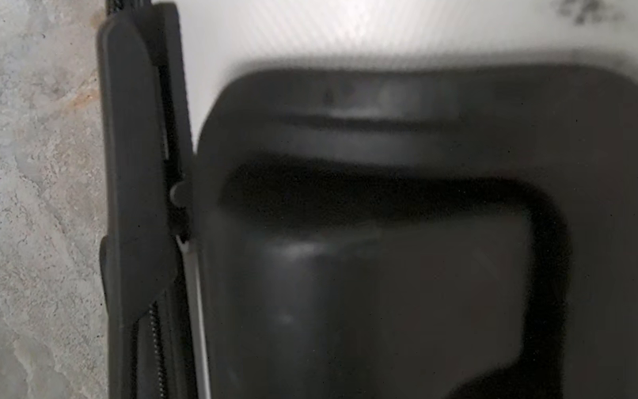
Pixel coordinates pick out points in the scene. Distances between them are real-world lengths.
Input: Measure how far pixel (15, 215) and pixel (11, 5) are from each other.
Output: 11.5 centimeters
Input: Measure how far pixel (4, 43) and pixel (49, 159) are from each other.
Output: 6.6 centimeters
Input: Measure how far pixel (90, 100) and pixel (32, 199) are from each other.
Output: 6.6 centimeters
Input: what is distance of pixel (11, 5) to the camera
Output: 29.3 centimeters
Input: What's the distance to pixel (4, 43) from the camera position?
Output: 29.8 centimeters
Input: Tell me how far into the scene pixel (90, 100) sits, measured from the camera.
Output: 31.5 centimeters
